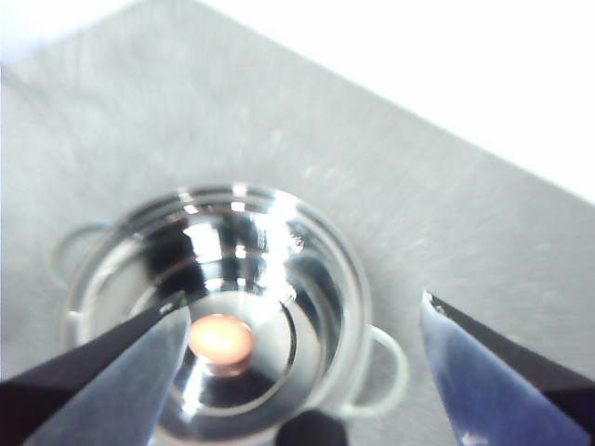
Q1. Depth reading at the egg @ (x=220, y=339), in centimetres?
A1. Close to 38.7 cm.

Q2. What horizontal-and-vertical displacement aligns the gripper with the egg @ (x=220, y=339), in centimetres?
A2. You'd go 7.7 cm left and 16.9 cm down.

